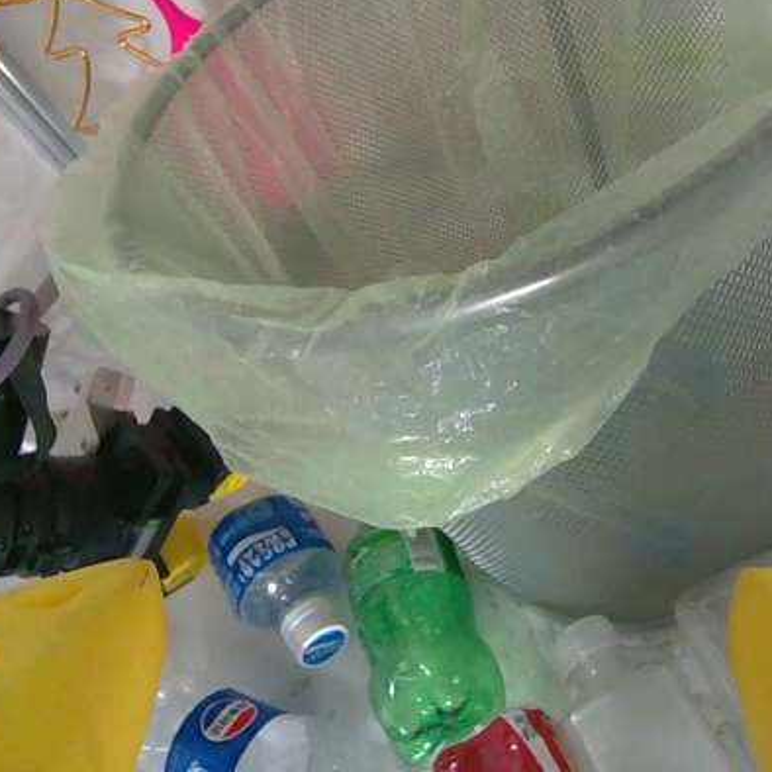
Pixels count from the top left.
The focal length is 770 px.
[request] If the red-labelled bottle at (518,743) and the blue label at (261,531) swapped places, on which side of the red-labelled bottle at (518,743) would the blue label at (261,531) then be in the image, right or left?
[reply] Right.
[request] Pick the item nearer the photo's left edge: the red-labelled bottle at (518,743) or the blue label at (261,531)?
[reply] The blue label.
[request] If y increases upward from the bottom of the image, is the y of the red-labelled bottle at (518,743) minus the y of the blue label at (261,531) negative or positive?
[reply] Negative.
